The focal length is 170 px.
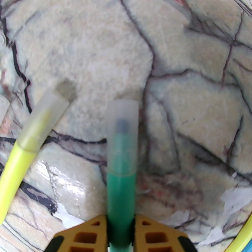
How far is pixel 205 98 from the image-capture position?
0.085 m

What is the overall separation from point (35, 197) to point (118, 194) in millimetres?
63

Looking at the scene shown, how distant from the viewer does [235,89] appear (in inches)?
3.30

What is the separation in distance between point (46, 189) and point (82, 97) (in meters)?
0.063

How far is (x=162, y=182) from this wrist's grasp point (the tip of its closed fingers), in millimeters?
27

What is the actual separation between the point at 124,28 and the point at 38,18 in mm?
63

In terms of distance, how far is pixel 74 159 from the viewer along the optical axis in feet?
0.295

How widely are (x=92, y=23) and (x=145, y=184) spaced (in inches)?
3.91

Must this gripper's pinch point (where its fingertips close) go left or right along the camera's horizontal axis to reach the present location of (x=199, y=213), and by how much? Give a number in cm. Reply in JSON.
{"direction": "right", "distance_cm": 5.0}

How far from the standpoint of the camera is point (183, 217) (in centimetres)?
9.2

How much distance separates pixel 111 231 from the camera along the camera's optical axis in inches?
3.08

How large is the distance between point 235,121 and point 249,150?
0.025 metres

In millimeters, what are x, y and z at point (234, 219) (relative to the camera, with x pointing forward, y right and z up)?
(92, 87, -74)

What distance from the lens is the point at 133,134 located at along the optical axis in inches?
3.04

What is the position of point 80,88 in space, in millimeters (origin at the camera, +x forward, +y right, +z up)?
(86, -25, 20)

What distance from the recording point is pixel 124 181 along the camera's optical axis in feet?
0.251

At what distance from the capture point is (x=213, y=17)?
3.14 inches

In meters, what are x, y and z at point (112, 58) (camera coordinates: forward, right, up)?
(0.084, -0.007, 0.036)

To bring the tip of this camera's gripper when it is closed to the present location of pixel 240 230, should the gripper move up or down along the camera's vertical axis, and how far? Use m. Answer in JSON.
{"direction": "down", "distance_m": 0.041}

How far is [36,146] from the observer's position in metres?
0.080

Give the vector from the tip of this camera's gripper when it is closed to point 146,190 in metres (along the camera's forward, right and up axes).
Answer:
(0.001, 0.012, 0.012)

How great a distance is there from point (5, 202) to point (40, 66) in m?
0.096
